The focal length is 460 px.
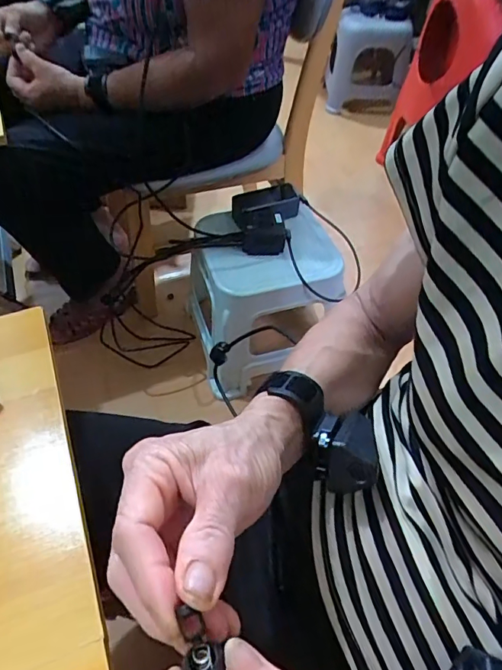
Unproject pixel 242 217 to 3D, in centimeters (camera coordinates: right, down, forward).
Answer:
(-1.7, -22.7, 89.6)

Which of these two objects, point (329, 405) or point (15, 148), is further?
point (15, 148)

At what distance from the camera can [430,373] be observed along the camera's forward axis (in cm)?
25.1

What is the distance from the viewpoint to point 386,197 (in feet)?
4.978

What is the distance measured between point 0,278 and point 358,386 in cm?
106.8

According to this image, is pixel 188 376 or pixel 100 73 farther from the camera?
pixel 188 376

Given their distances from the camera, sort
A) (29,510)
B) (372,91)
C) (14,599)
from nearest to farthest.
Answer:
1. (14,599)
2. (29,510)
3. (372,91)

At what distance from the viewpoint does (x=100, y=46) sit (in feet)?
2.480

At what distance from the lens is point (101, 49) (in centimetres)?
75.8

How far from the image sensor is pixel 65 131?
2.421 feet

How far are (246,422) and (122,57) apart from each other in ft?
2.551

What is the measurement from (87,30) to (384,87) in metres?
1.469

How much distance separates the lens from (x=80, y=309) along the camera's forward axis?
1.082 meters

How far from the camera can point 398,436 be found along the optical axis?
0.328 m

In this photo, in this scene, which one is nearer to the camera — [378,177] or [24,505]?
[24,505]

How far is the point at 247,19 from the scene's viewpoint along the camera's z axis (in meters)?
0.670

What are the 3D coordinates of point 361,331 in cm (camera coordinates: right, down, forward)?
(8.9, -0.3, 37.5)

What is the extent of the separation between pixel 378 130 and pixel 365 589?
78.32 inches

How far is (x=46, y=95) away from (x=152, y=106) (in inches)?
7.00

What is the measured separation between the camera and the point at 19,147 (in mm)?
715

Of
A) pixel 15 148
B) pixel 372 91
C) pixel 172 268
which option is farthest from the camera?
pixel 372 91

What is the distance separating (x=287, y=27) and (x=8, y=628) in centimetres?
85.7

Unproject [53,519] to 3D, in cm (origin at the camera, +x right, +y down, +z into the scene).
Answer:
(-13.7, 12.8, 32.2)
